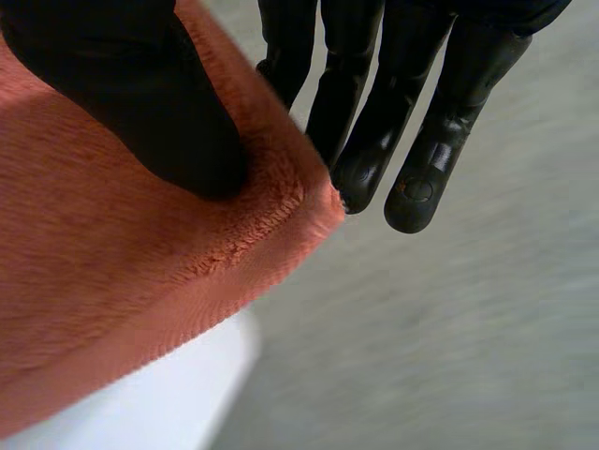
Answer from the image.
please estimate depth for point 265,335
Give it in inches. Round it. Answer in JSON.

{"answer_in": 25}

is the camera less than 20 inches away from point 460,410
Answer in JSON.

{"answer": false}

Could you check if point 584,390 is closer to the camera than 10 inches? Answer in JSON.

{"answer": false}

Would you say point 579,26 lies more than 40 inches from where the camera is? Answer in JSON.

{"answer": false}

how far point 460,393 from point 579,26
Give it in inches. Round it. Answer in JSON.

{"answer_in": 22}

